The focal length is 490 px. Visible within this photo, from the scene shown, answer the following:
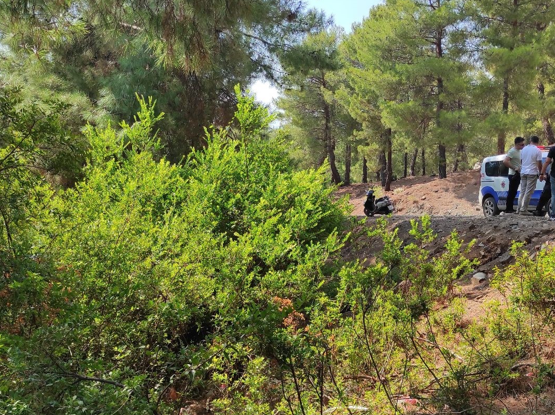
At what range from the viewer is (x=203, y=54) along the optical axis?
15.5ft

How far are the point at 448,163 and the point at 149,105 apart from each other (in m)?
37.8

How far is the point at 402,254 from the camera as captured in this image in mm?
4619

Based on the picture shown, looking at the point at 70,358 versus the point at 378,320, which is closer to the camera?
the point at 70,358

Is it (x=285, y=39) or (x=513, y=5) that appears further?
(x=513, y=5)

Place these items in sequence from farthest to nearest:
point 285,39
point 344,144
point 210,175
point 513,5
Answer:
point 344,144 > point 513,5 > point 285,39 > point 210,175

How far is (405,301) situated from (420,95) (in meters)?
19.9

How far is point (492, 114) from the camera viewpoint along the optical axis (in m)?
19.4

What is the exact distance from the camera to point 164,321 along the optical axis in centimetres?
353

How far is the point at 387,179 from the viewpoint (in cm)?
2584

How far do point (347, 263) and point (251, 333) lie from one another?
6.71 feet

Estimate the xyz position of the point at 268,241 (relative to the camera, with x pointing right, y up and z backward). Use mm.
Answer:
(-76, -316, -4605)

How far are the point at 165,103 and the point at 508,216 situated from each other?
7631 mm

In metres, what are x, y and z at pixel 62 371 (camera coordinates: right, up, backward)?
(-0.97, -0.75, -2.29)

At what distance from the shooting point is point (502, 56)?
1856cm

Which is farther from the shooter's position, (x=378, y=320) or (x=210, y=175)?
(x=210, y=175)

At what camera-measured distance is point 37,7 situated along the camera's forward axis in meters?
4.43

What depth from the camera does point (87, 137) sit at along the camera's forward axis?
6.63 m

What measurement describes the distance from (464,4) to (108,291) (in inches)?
807

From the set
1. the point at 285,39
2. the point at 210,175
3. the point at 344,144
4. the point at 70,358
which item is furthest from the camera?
the point at 344,144

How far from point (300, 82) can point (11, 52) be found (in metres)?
8.58

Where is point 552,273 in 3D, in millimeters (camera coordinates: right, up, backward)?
(2158, -520, -3743)

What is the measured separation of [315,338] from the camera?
118 inches
